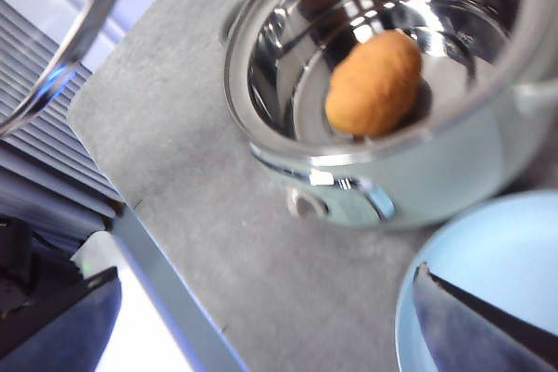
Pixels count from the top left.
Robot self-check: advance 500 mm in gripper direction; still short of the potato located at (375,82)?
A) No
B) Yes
A) No
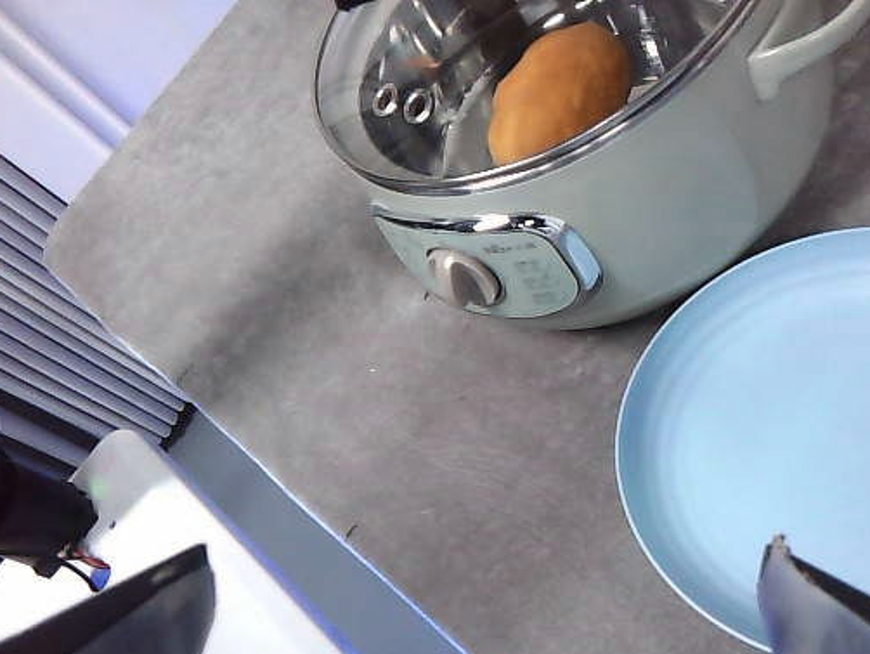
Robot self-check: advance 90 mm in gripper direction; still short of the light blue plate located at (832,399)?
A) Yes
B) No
A) Yes
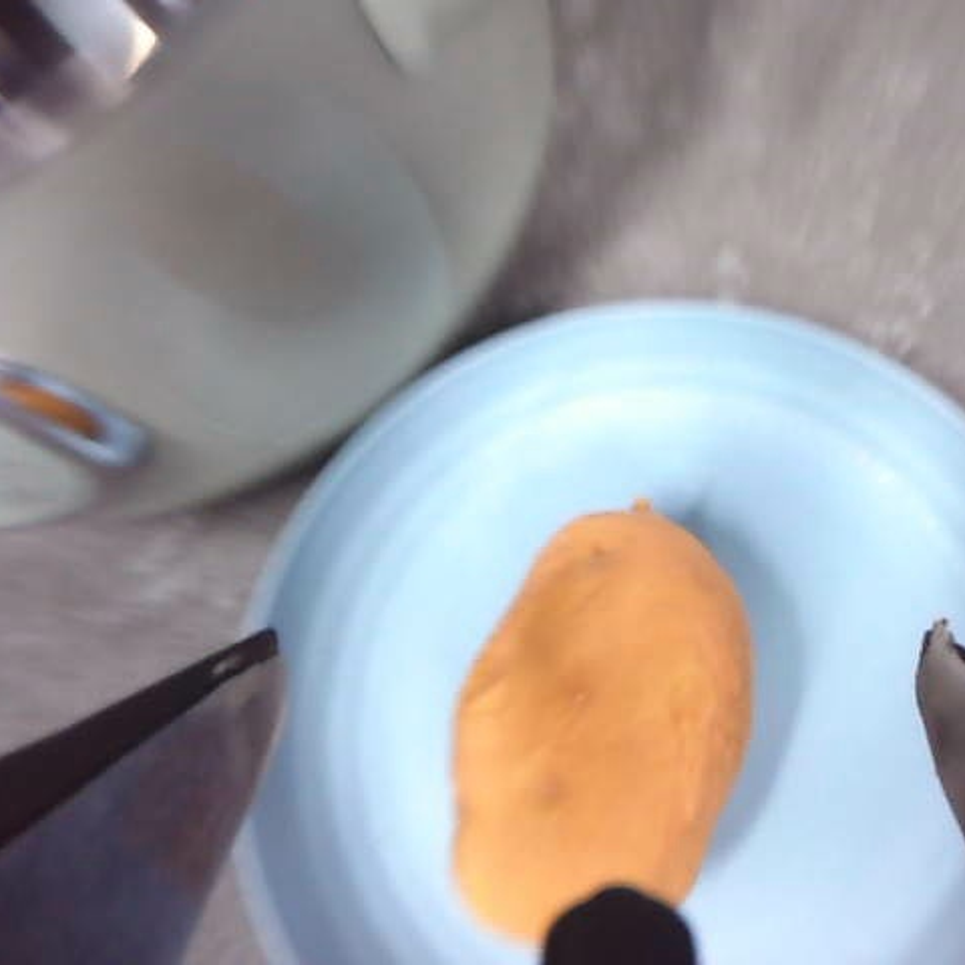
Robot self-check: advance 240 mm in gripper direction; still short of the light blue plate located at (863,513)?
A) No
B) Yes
A) No
